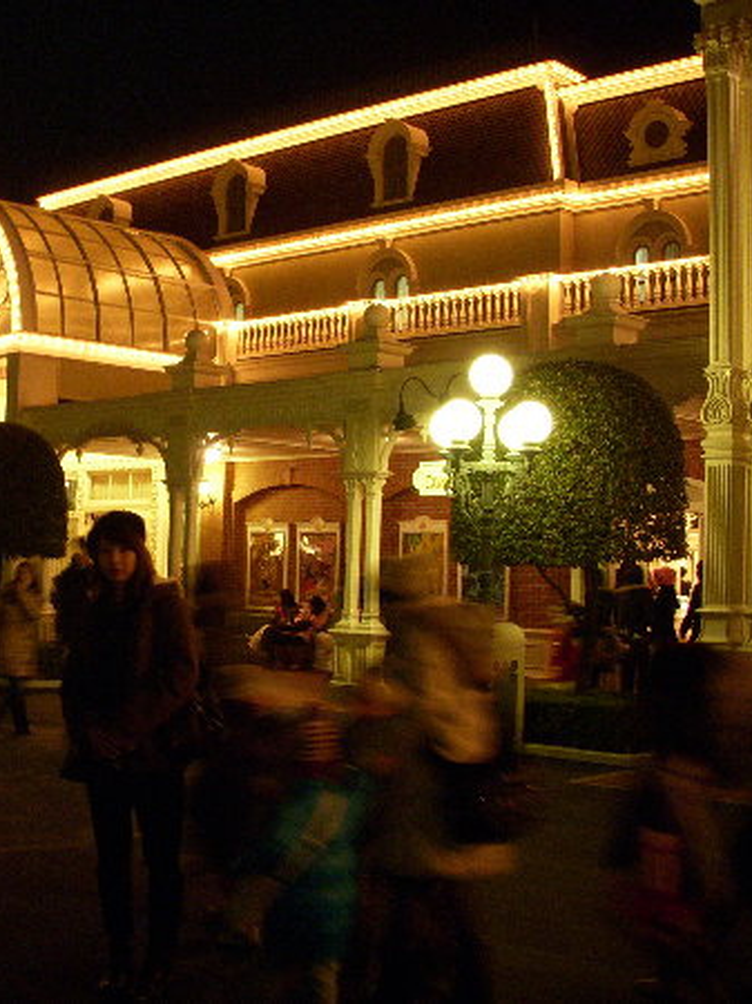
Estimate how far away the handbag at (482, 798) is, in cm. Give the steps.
Edge pixels: (439, 798), (534, 798)
True size ≈ 29.9 cm
Size in pixels = 534 − 439 = 95 px
Focal length ≈ 1470 px
Distance from the camera = focal length × true size ÷ size in pixels = 1470 × 29.9 ÷ 95 = 462.7 cm
